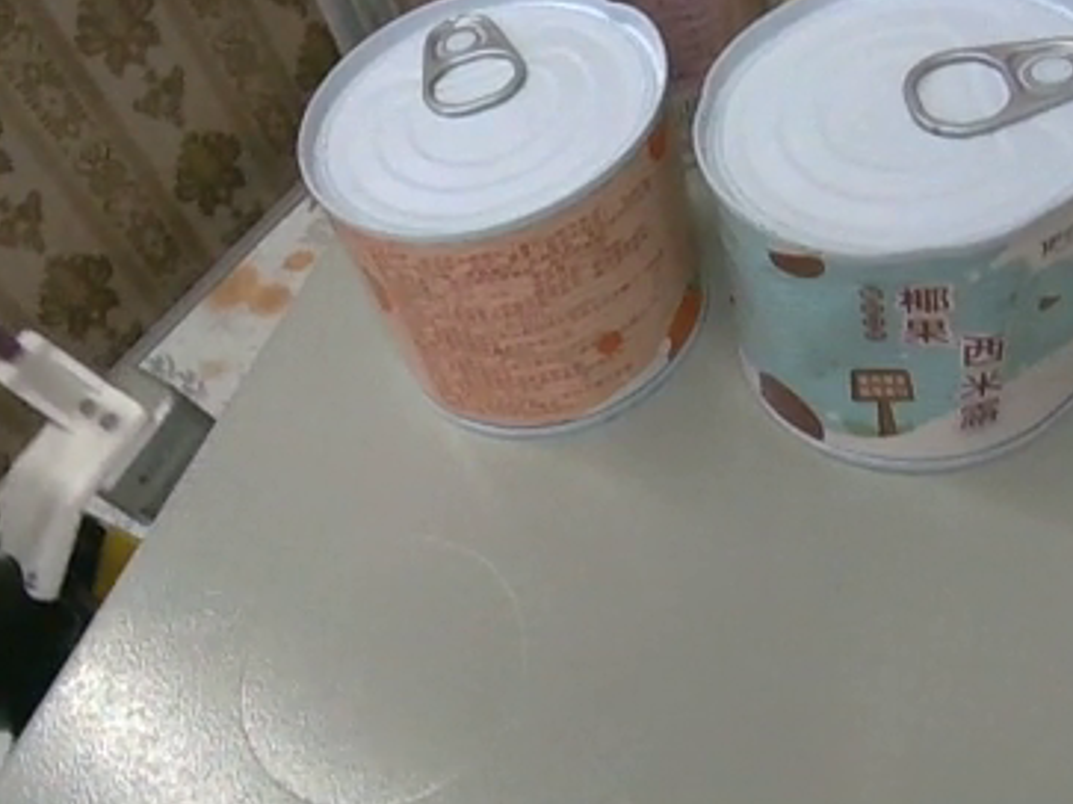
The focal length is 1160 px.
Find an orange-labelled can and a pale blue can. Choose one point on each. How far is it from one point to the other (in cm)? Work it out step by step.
Orange-labelled can: at (512, 276), depth ≈ 21.6 cm
Pale blue can: at (926, 320), depth ≈ 19.4 cm
Difference across the image ≈ 7.1 cm
Depth difference = 21.6 - 19.4 = 2.2 cm
Distance = √(difference across the image² + depth difference²) = √(7.1² + 2.2²) = 7.4 cm
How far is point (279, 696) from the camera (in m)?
0.23
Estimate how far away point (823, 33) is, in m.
0.22
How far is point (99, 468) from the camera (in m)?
0.34
